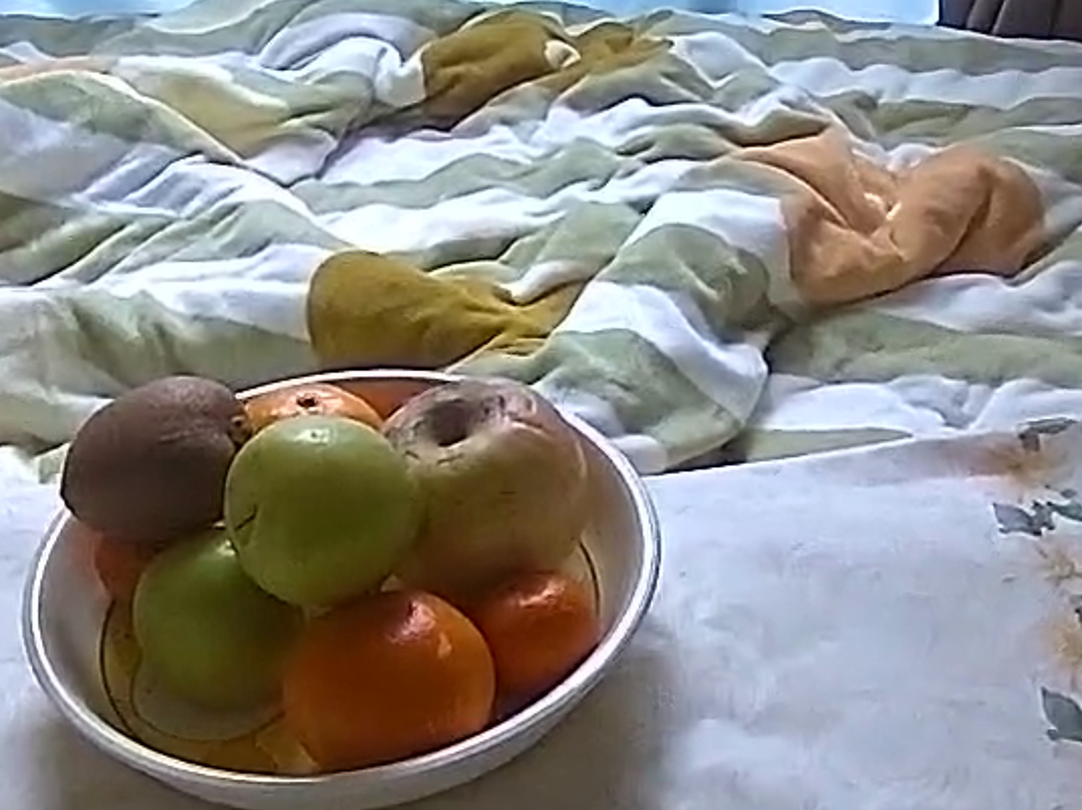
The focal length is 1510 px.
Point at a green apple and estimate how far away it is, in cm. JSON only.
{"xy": [325, 504], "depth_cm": 39.2}
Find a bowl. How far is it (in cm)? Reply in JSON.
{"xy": [67, 605], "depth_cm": 44.4}
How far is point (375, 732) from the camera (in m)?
0.39
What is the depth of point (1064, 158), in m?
1.10
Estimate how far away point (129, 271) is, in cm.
97.6
